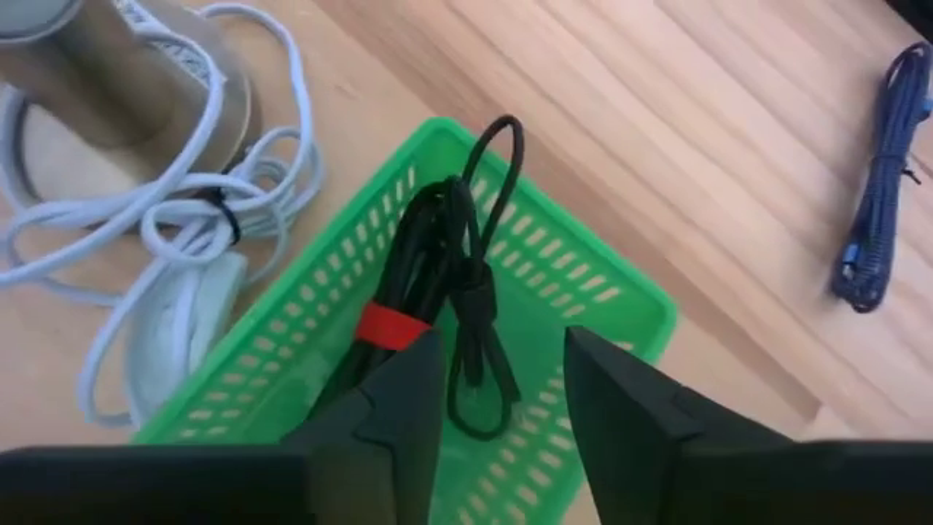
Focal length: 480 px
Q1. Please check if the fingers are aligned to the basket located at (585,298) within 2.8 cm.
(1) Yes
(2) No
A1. 2

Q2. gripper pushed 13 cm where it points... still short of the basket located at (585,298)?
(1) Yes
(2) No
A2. 2

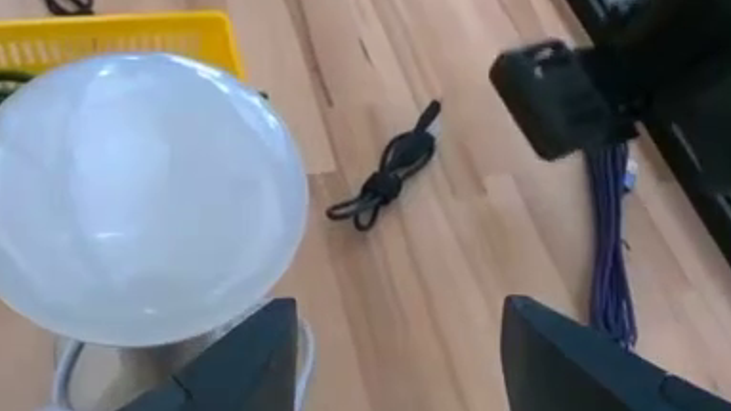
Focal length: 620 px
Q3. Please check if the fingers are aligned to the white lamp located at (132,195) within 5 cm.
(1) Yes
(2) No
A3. 2

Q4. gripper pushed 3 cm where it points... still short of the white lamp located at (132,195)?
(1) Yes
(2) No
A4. 1

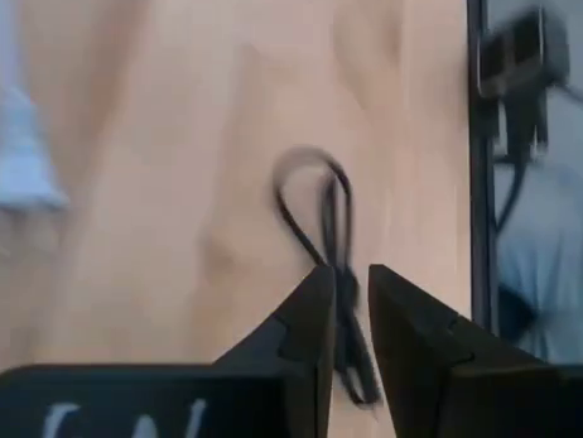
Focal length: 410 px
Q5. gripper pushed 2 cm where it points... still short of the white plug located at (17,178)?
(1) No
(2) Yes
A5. 2

